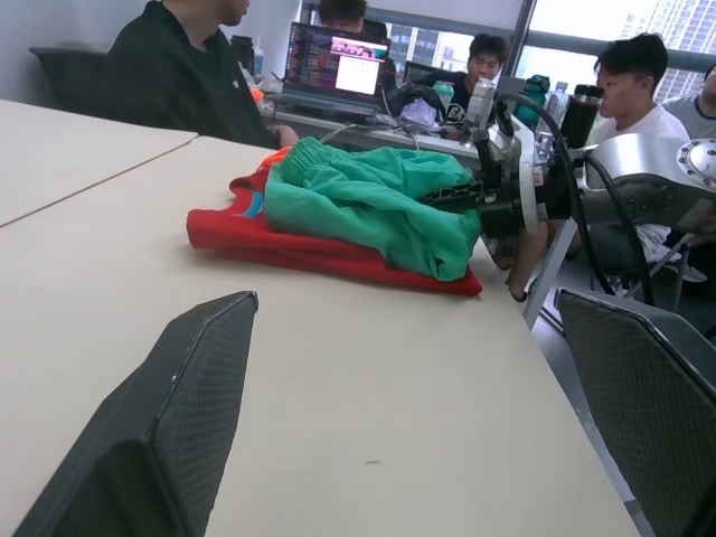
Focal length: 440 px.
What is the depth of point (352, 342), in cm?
26.4
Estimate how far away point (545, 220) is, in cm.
35.1
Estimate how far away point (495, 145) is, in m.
0.362
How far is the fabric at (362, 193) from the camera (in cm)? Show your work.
True span ≈ 18.9 cm
Endpoints: (274, 167), (479, 228)
Apparent span = √((479 − 274)² + (228 − 167)²) = 214 px
Distance from the camera = focal length × true span ÷ apparent span = 440 × 18.9 ÷ 214 = 38.9 cm
